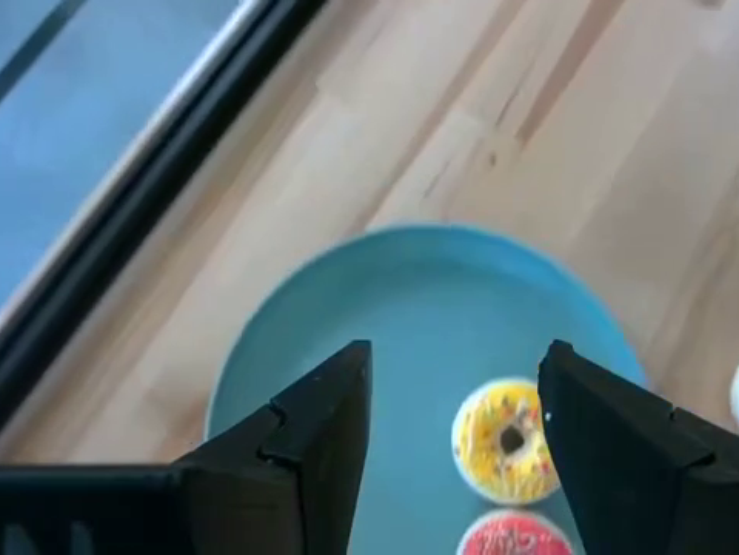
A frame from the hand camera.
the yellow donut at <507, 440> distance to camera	195 millimetres
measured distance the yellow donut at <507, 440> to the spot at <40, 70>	1721 millimetres
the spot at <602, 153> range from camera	231 millimetres
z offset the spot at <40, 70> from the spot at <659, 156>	1246 millimetres
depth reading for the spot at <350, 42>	273 millimetres
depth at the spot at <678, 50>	235 millimetres
